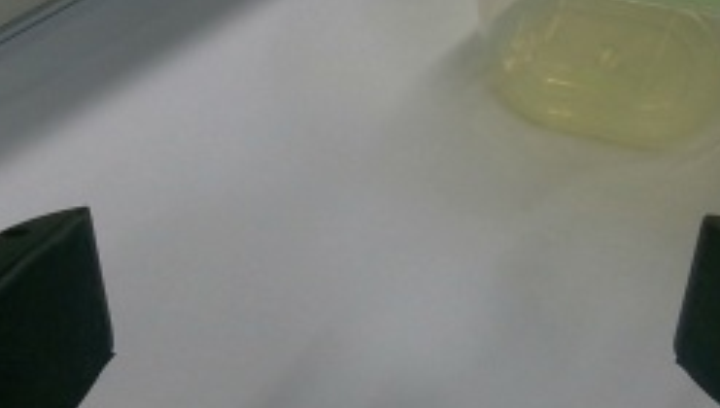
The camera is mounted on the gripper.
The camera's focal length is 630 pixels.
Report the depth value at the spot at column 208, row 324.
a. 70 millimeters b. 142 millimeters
b
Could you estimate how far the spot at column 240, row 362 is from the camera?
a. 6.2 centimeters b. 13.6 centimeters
b
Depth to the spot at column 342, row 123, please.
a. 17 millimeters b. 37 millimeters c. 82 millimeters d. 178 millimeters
d
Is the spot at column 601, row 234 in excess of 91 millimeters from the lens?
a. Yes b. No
a
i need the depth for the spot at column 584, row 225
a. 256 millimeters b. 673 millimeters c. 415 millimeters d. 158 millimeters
d
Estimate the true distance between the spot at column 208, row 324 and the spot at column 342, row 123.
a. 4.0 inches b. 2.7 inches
b
